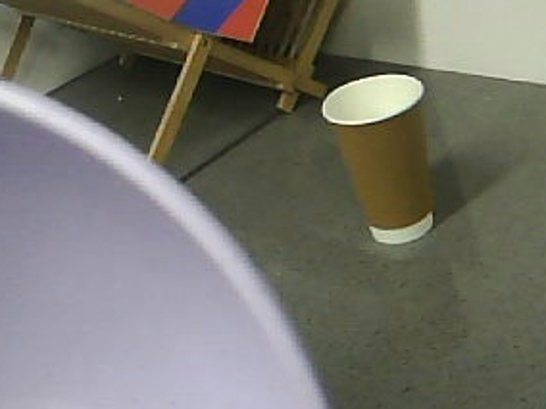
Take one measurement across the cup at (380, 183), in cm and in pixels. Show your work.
True size ~ 14.1 cm
Edges: (371, 77), (386, 242)
Size in the image = sqrt((386 - 371)**2 + (242 - 77)**2) = 166 px
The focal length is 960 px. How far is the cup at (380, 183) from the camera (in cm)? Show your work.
Depth = focal length * true size / size in the image = 960 * 14.1 / 166 = 81.5 cm
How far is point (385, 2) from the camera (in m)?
1.129
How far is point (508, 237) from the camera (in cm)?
81.6
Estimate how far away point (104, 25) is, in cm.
105.8
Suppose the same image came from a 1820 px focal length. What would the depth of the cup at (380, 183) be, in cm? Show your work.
Depth = focal length * true size / size in the image = 1820 * 14.1 / 166 = 154.6 cm
